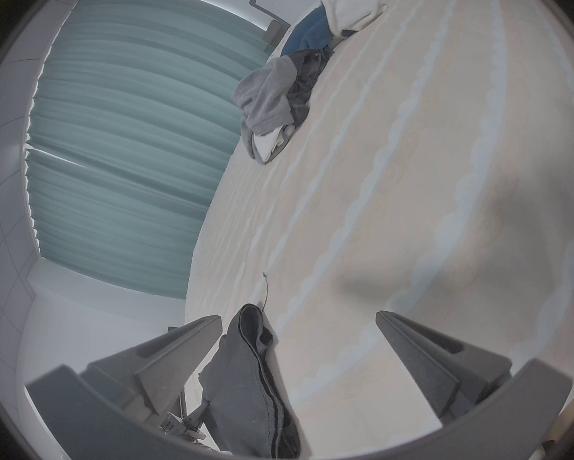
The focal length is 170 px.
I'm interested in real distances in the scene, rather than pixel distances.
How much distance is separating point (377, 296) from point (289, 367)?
0.123 meters

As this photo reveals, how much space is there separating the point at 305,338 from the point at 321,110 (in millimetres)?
318

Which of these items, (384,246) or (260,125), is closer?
(384,246)

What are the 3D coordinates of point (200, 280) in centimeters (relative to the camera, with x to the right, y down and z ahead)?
(-41.0, 23.6, 73.6)

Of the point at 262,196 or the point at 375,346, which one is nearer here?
the point at 375,346

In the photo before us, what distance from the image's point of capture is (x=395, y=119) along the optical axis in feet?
0.405

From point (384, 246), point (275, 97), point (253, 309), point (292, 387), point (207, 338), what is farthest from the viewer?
point (275, 97)

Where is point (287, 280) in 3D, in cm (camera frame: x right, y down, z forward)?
(0.0, 5.9, 19.6)

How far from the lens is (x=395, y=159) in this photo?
0.386 ft

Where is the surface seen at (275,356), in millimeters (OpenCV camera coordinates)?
(-15, 147, 170)

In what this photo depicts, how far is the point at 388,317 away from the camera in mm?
74

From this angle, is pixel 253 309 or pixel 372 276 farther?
pixel 253 309

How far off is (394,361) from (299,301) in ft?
0.347

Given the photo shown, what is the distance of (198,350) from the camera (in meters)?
0.067

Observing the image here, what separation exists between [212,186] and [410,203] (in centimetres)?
171.0

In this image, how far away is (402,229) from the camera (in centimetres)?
10.2

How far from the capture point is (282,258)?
21.5 centimetres

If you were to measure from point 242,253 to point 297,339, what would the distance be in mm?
220

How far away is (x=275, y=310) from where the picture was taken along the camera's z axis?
0.648 feet

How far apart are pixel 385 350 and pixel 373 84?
10.77 inches

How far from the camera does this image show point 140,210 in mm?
1411

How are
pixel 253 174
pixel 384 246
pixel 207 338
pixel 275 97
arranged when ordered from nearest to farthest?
1. pixel 207 338
2. pixel 384 246
3. pixel 275 97
4. pixel 253 174

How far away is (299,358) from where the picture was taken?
142mm
